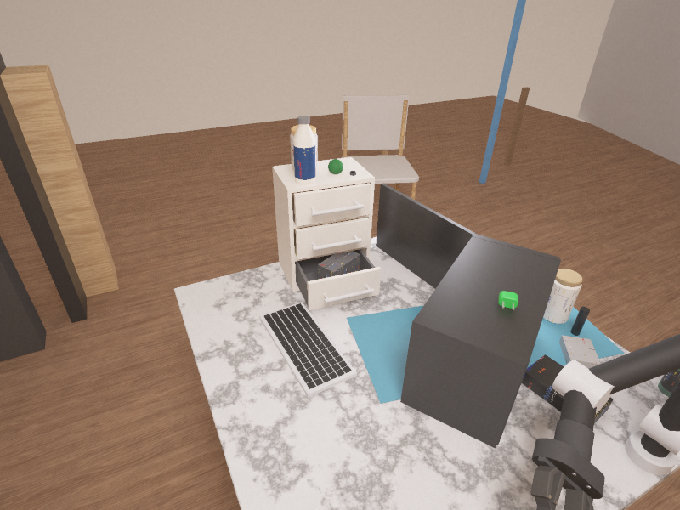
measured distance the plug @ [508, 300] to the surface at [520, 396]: 27.4 cm.
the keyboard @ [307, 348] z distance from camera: 106.0 cm.
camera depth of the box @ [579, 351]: 105.3 cm.
